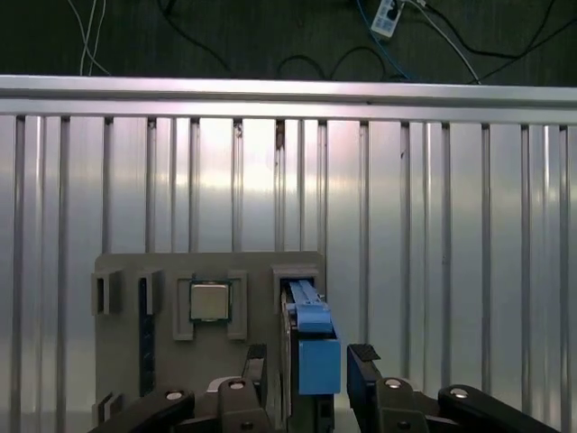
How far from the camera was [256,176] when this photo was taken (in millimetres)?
336

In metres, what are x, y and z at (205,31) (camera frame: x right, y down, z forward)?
(-0.266, -0.620, 1.163)

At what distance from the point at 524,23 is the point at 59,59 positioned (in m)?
1.575

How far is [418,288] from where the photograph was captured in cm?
34.0

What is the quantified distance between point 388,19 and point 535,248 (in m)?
1.094

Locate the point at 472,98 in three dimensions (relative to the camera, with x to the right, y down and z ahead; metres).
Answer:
(0.180, -0.118, 0.343)

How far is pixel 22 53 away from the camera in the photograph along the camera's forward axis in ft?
3.819

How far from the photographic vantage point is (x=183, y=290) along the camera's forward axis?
1.031ft

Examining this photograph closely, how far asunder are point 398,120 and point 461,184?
0.283ft

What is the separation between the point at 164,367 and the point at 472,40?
1.387m

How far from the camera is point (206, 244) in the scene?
0.332 m

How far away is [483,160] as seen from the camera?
349 mm

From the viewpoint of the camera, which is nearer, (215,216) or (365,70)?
(215,216)

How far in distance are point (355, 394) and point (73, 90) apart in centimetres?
35.2

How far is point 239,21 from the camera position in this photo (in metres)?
1.167

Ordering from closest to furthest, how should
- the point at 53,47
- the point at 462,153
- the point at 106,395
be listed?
1. the point at 106,395
2. the point at 462,153
3. the point at 53,47

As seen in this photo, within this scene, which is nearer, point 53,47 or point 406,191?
point 406,191

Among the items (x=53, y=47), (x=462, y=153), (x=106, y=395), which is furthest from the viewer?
(x=53, y=47)

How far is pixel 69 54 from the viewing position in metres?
1.160

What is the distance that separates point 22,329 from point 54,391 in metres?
0.064

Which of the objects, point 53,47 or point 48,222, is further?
point 53,47

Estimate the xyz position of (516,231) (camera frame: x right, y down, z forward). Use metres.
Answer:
(0.224, 0.010, 0.345)

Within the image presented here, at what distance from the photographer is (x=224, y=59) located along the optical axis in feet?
3.819
